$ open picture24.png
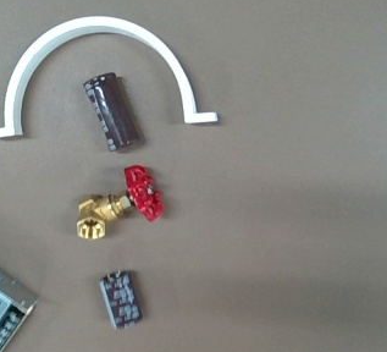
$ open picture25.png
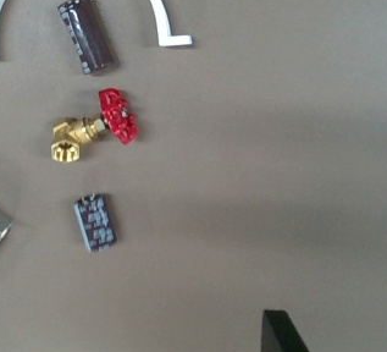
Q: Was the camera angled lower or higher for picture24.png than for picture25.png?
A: higher
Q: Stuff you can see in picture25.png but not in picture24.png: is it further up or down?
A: down
